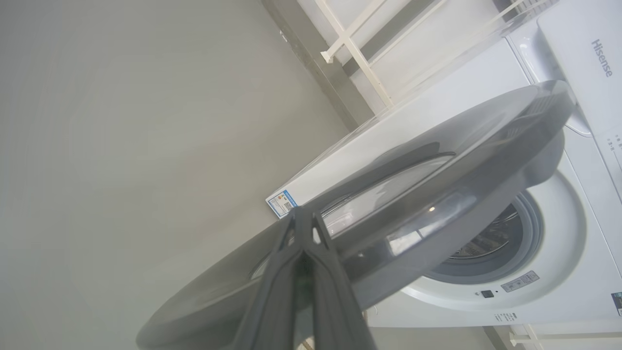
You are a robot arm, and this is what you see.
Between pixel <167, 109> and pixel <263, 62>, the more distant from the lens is pixel <263, 62>.
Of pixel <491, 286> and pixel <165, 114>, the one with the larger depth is pixel <165, 114>.
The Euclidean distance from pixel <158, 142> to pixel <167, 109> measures 13.3 cm.
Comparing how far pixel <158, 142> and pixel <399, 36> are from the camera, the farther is pixel <399, 36>.
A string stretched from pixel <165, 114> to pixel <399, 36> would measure 122.7 cm.
